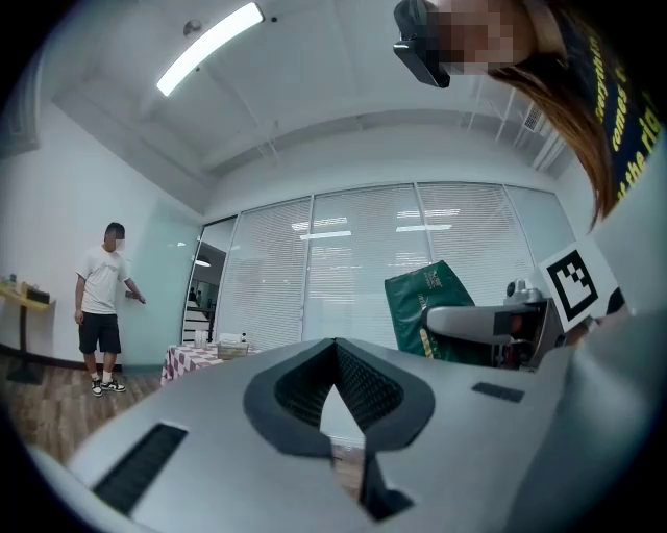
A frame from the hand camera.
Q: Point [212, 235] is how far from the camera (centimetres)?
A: Seen from the camera, point [212, 235] lies at a depth of 229.6 centimetres.
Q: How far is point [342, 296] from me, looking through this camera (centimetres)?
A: The z-distance from the camera to point [342, 296] is 128.3 centimetres.
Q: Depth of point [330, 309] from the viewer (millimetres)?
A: The depth of point [330, 309] is 1270 millimetres.
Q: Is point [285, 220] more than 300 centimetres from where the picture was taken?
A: Nope.
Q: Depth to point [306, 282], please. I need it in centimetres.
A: The depth of point [306, 282] is 139.4 centimetres.
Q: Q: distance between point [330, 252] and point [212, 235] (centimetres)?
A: The Euclidean distance from point [330, 252] to point [212, 235] measures 227.9 centimetres.
